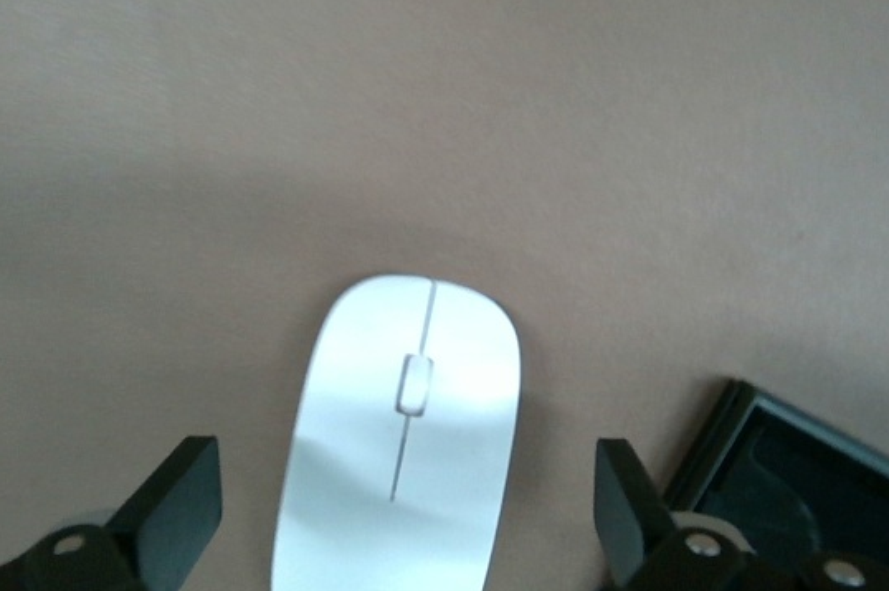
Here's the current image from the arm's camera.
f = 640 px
Q: Move the end effector until it points at the mouse — how far in each direction, sideways and vertical (cm)?
A: left 0.3 cm; down 0.0 cm
Q: Guess how far the mouse is from the lens. I need it in cm.
A: about 16.0 cm
